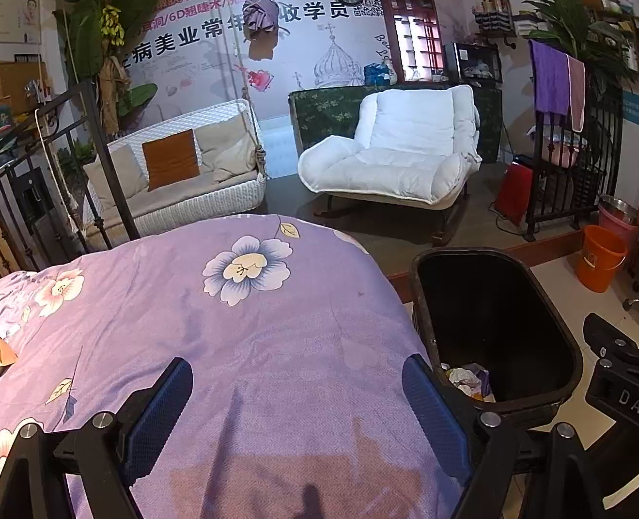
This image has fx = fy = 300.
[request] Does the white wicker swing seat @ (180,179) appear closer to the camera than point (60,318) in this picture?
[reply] no
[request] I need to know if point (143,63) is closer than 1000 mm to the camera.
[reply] no
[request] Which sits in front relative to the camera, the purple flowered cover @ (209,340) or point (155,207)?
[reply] purple flowered cover @ (209,340)
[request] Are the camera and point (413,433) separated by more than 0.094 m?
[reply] yes
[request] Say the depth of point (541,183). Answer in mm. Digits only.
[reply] 1228
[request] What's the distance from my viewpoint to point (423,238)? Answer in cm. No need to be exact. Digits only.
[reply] 140
